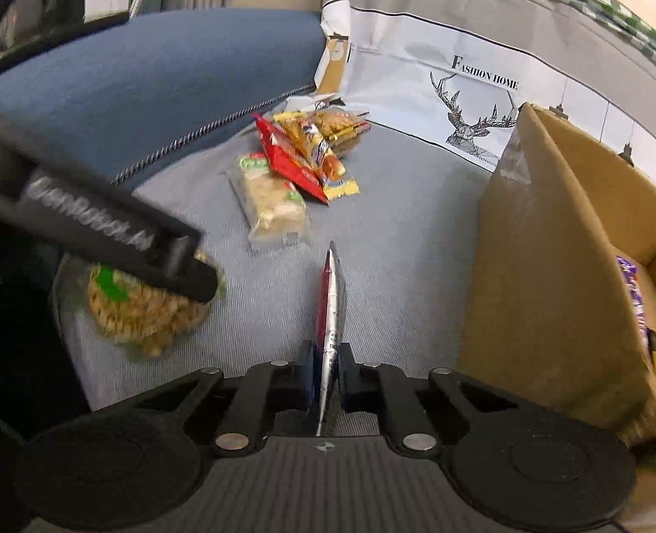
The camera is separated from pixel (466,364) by 17.1 cm.
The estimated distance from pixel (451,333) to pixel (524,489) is 17.4 cm.
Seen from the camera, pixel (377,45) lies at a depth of 48.7 cm.
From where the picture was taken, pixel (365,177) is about 32.7 cm away.
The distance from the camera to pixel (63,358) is 14.5 cm.
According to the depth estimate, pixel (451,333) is 20.2 cm from the camera.
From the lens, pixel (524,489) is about 3.6 cm away.
